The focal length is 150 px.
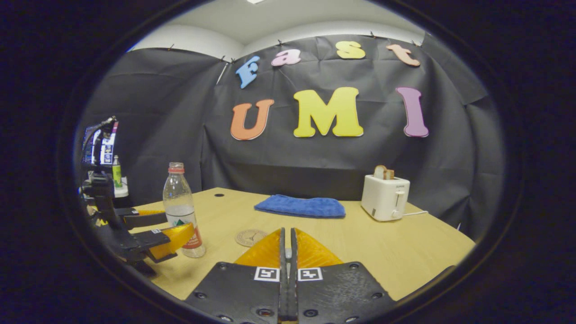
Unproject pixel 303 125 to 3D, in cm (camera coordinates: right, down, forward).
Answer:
(10.0, -31.7, 77.0)

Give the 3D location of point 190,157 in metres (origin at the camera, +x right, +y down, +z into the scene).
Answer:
(-0.756, -0.166, 1.002)

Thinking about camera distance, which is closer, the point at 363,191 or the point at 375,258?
the point at 375,258

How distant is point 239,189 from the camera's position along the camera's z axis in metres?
1.023

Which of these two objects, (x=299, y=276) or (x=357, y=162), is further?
(x=357, y=162)

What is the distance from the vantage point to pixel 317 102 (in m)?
0.718

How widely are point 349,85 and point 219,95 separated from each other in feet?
3.469

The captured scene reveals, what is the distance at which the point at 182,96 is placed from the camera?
77.2 centimetres

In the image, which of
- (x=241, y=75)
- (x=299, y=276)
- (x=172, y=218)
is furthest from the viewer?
(x=241, y=75)

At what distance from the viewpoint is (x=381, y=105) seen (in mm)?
548

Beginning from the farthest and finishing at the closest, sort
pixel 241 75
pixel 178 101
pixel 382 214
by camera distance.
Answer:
pixel 241 75 → pixel 178 101 → pixel 382 214

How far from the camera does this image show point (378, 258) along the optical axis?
0.235m

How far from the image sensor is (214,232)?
1.213 feet

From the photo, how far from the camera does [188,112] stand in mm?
873

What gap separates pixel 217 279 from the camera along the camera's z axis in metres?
0.053

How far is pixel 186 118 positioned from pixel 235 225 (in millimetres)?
1011

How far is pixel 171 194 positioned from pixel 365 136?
767mm

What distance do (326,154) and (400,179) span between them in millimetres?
396

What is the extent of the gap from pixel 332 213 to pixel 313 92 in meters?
0.729

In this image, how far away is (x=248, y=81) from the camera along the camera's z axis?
939 mm

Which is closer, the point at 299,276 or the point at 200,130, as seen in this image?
the point at 299,276

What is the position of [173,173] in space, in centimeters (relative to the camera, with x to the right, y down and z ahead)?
(-20.3, -0.5, 21.5)

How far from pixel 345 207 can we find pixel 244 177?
67.2 cm
